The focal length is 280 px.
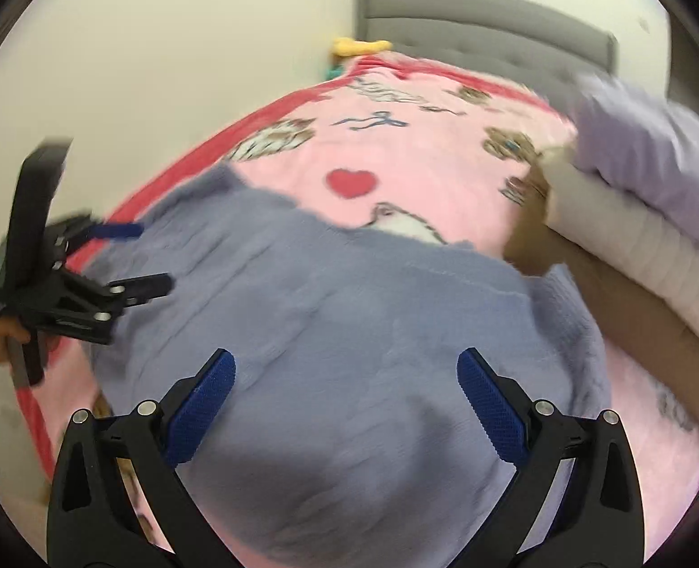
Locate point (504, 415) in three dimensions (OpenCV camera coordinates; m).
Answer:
(0.048, 0.042, 0.069)

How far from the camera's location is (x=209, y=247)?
27.3 cm

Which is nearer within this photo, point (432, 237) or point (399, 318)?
point (399, 318)

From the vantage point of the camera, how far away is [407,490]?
0.404ft

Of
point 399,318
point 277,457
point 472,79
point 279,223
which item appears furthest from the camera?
point 472,79

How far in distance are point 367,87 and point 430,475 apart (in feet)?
3.403

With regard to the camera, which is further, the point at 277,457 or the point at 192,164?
the point at 192,164

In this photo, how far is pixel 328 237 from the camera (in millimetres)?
262

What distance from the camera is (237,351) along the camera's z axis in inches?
7.76

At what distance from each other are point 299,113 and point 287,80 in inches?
22.10

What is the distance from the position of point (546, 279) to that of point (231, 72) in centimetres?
110.4

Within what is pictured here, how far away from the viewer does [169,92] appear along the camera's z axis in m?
0.575

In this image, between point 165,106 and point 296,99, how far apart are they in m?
0.438

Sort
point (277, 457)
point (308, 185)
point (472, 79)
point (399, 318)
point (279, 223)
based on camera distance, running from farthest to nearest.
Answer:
point (472, 79)
point (308, 185)
point (279, 223)
point (399, 318)
point (277, 457)

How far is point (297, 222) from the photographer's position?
0.888 ft

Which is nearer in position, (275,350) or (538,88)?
(275,350)

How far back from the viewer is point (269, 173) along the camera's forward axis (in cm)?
41.4

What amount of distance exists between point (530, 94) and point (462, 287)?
128.5 cm

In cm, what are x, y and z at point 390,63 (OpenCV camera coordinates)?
(19.2, -101.7, 96.3)

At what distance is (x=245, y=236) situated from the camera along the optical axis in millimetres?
271

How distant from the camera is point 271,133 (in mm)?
537

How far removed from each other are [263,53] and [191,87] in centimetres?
35.7

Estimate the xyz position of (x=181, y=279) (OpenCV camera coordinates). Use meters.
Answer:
(-0.178, -0.003, 0.254)
